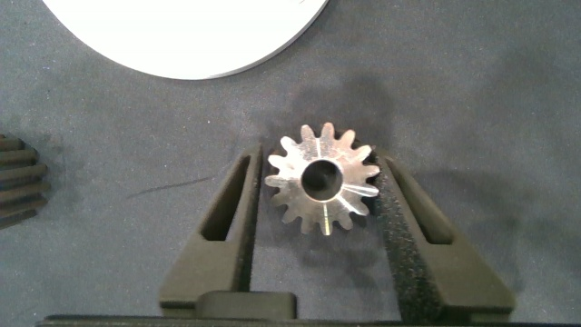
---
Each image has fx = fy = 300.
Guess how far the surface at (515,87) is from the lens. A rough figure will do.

13 centimeters

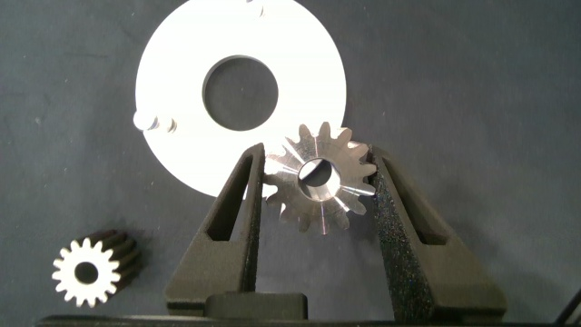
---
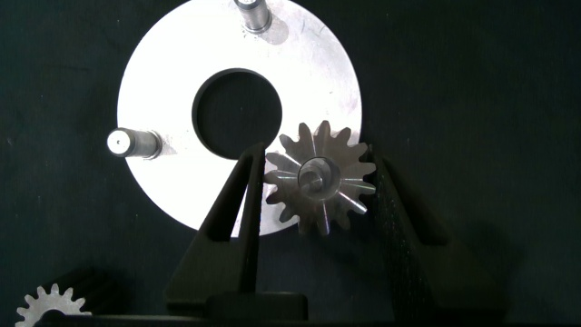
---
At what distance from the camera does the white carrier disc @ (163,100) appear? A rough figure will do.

16 centimeters

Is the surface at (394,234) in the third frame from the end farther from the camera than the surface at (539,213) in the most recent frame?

Nope

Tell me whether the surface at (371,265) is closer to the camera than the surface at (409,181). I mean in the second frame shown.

Nope

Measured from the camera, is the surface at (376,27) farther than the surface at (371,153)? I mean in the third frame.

Yep

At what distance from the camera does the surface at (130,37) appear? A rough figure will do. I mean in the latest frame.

17 centimeters

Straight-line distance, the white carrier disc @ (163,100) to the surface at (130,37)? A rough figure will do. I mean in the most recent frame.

4 centimeters

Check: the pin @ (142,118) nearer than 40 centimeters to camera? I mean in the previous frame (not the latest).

Yep

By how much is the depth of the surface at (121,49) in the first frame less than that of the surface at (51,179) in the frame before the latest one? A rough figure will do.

8 centimeters

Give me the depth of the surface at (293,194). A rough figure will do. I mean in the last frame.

11 centimeters

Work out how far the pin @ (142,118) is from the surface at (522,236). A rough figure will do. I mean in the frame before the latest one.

26 centimeters

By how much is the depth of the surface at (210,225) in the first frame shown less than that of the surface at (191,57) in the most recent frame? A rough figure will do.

8 centimeters

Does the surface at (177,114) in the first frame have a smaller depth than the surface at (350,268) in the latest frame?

Yep

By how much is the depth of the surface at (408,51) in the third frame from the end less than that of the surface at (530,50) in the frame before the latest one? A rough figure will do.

7 centimeters

